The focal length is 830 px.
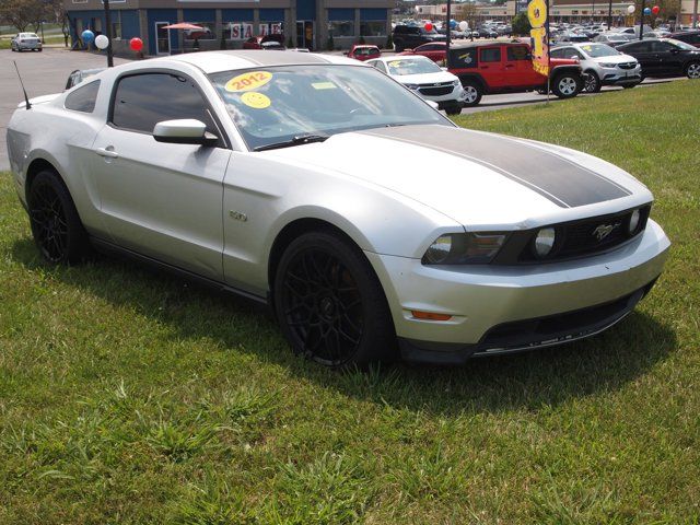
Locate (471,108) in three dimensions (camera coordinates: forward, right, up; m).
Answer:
(23.66, 3.46, 4.36)

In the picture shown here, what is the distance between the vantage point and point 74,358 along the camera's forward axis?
4168 millimetres

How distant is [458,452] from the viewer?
319cm

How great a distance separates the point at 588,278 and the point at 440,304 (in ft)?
2.22

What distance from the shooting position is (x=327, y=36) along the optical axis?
207ft

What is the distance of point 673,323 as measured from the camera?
4.42 metres

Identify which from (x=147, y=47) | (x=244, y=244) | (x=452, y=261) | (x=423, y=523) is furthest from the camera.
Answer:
(x=147, y=47)

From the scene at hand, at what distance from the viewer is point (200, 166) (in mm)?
4414

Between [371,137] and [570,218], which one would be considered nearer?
[570,218]

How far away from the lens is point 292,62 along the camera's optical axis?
4.96m

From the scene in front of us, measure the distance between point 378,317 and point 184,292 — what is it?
1986 millimetres

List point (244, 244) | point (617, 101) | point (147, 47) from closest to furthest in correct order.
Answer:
1. point (244, 244)
2. point (617, 101)
3. point (147, 47)

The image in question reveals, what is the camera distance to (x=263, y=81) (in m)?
4.68

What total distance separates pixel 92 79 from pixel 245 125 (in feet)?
5.84

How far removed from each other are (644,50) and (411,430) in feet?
92.1

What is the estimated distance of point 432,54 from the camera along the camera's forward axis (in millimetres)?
38438

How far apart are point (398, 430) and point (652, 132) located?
9.23 m

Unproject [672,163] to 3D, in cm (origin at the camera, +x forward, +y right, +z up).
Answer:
(889, 344, 106)

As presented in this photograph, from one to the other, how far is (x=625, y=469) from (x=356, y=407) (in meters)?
1.12

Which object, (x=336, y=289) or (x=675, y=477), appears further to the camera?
(x=336, y=289)

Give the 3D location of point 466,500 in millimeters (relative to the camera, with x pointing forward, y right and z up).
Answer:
(2896, 405, -827)

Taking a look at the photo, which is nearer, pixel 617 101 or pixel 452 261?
pixel 452 261

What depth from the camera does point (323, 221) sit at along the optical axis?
12.6 feet
